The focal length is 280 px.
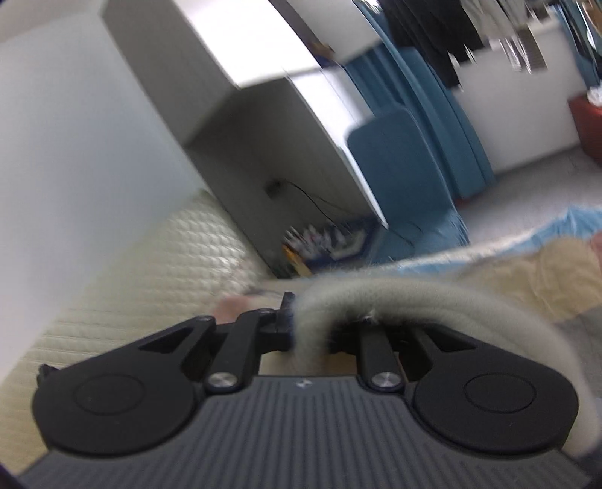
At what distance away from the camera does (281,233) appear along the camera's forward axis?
1491 millimetres

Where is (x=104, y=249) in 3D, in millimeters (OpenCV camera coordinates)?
(-813, 59, 916)

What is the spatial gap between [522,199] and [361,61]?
1.418 m

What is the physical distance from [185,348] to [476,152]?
2.034 meters

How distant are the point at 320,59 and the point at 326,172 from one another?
771 mm

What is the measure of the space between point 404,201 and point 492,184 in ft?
3.431

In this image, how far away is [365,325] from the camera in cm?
8.9

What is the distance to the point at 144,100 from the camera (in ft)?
3.819

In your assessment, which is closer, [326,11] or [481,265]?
[481,265]

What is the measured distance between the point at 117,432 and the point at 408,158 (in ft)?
4.170

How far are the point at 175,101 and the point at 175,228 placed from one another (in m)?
0.581

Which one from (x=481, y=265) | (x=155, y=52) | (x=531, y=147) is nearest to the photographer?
(x=481, y=265)

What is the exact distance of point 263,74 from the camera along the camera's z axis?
104.8cm

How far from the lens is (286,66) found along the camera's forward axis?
46.86 inches

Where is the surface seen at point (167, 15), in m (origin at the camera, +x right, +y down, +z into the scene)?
(-0.604, -0.952, 0.821)

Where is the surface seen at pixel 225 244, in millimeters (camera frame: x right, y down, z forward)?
(-361, 44, 1210)

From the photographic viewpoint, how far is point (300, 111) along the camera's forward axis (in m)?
1.248

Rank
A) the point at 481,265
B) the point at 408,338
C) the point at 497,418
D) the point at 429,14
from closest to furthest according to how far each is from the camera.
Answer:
the point at 497,418 → the point at 408,338 → the point at 481,265 → the point at 429,14

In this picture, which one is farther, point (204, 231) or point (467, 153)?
point (467, 153)

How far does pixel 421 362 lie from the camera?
68 millimetres

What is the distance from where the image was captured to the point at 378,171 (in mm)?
1262

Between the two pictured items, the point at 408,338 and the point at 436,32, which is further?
the point at 436,32

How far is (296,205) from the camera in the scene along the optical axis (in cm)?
155.3
